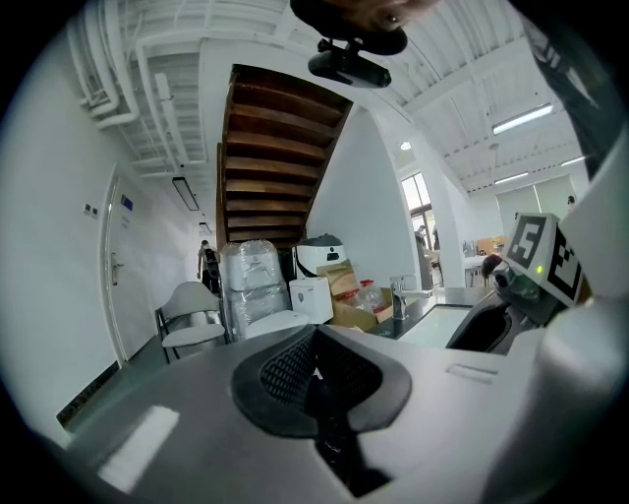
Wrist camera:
Please report the distance between the lens and point <375, 136>.
A. 1.25 metres B. 0.73 metres C. 2.15 metres D. 0.42 metres
A
Is point <296, 156> further away from the camera than point <224, 294>?
A. Yes B. No
A
What is the distance between the camera and point <233, 203>?
A. 3.98 metres B. 2.67 metres C. 1.20 metres D. 1.79 metres
D
Which one is deeper in the image, point <280, 316> or point <257, 144>?
A. point <257, 144> B. point <280, 316>
A
